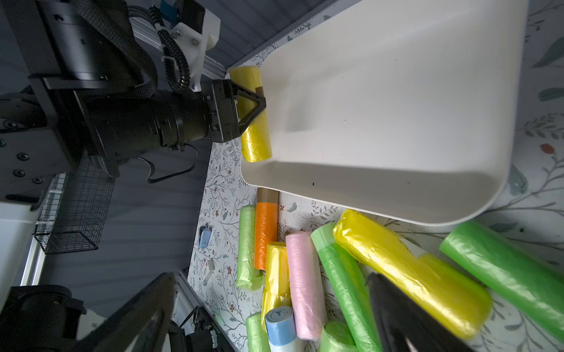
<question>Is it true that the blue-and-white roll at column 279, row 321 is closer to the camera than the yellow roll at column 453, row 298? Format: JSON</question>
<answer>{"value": "no"}</answer>
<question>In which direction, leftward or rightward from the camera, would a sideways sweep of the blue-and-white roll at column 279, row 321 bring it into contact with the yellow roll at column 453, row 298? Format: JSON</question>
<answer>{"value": "rightward"}</answer>
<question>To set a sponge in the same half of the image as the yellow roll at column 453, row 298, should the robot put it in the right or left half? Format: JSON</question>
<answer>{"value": "right"}</answer>
